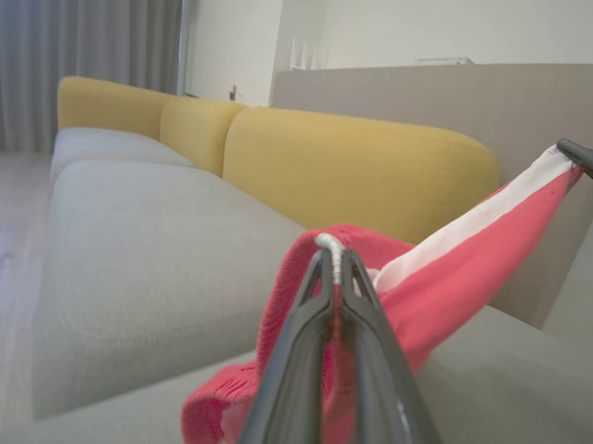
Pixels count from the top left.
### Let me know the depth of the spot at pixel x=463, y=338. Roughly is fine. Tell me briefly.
The z-distance from the camera to the spot at pixel x=463, y=338 is 38 centimeters.

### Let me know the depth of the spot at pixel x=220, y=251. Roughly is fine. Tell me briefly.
The z-distance from the camera to the spot at pixel x=220, y=251 is 56 centimeters.

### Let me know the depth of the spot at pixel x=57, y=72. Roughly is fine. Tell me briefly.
The z-distance from the camera to the spot at pixel x=57, y=72 is 271 centimeters.

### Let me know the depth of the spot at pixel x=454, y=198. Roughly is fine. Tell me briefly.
The z-distance from the camera to the spot at pixel x=454, y=198 is 61 centimeters.

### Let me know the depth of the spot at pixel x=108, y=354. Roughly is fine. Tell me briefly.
The z-distance from the camera to the spot at pixel x=108, y=354 is 36 centimeters.

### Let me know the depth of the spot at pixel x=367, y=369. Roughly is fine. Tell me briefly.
The z-distance from the camera to the spot at pixel x=367, y=369 is 6 centimeters.

